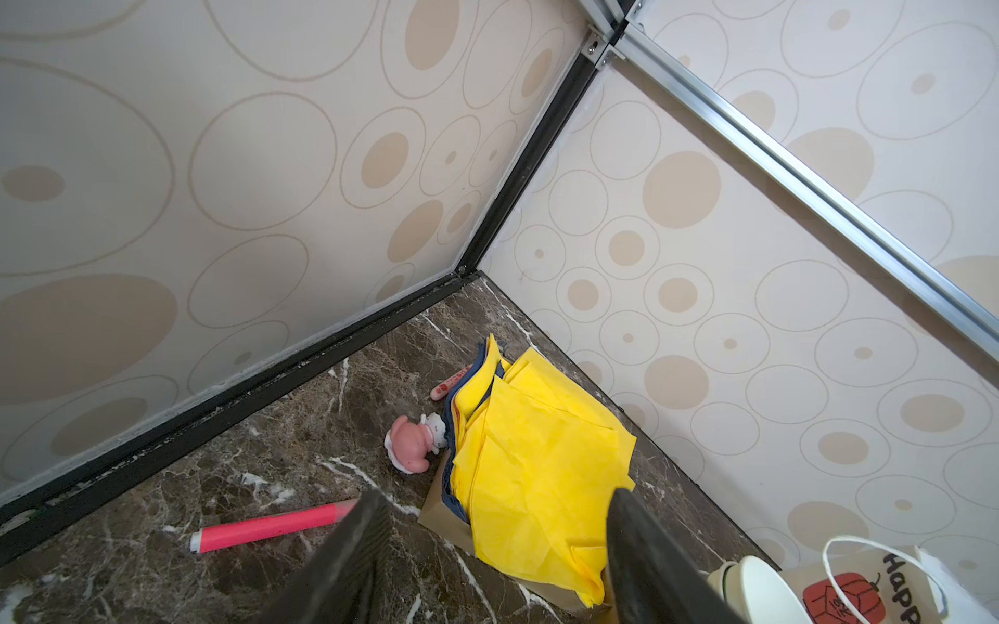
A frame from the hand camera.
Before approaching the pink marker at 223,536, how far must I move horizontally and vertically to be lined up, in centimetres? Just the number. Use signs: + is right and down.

-20.4, 17.2

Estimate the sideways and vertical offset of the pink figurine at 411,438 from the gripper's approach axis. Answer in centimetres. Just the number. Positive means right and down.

-8.8, 19.0

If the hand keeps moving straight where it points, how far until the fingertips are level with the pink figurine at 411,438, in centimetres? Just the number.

21.1

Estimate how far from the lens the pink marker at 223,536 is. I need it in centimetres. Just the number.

26.3

